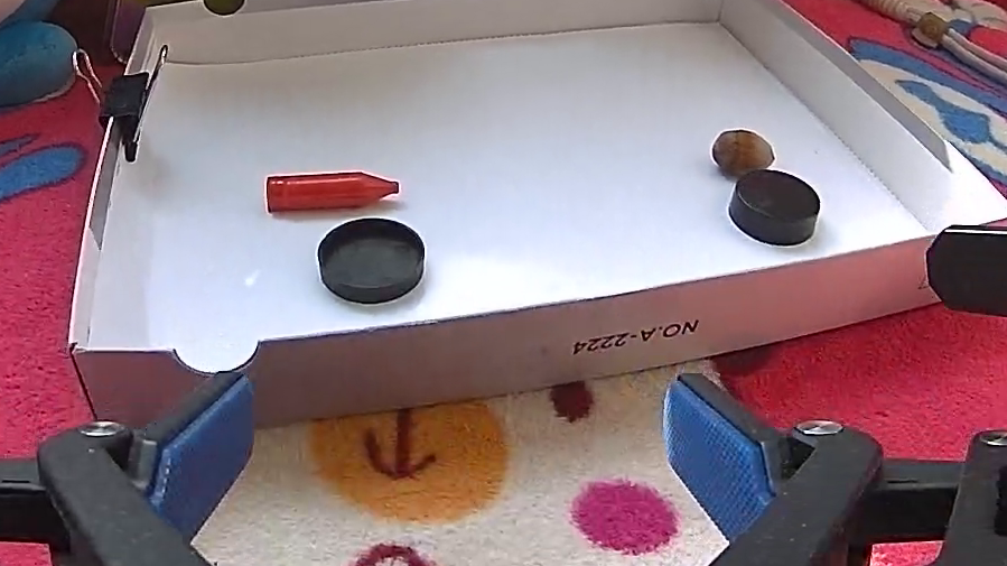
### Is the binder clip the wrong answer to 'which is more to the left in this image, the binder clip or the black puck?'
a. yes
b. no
b

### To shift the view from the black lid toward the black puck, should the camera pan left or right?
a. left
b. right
b

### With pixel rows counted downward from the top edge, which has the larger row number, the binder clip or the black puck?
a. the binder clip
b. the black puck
b

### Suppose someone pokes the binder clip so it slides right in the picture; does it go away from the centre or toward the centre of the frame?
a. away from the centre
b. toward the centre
b

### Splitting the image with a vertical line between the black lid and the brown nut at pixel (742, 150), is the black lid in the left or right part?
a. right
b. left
b

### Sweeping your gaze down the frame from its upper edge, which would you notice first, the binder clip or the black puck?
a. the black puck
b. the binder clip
b

